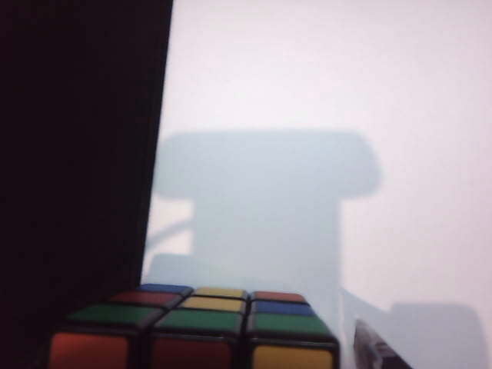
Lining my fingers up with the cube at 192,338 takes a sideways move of 2 millimetres left.
